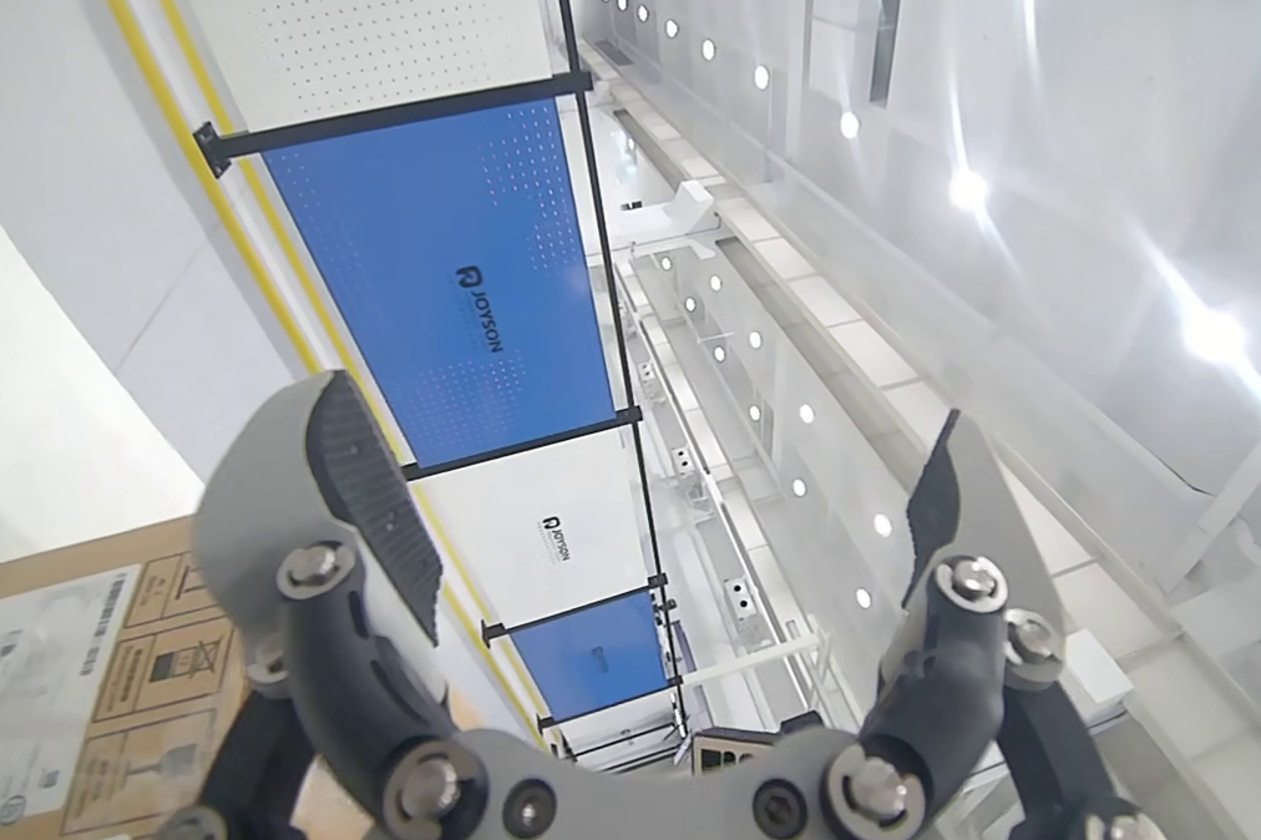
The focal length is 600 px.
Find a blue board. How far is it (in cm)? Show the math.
Location: (441, 237)
Edge pixels: (340, 310), (584, 261)
Size in pixels = sqrt((584 - 340)**2 + (310 - 261)**2) = 249 px
Physical size ~ 92.5 cm
Depth = focal length * physical size / size in pixels = 600 * 92.5 / 249 = 222.9 cm
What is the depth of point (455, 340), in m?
2.36
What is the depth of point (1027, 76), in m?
6.38
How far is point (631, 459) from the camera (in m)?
3.00
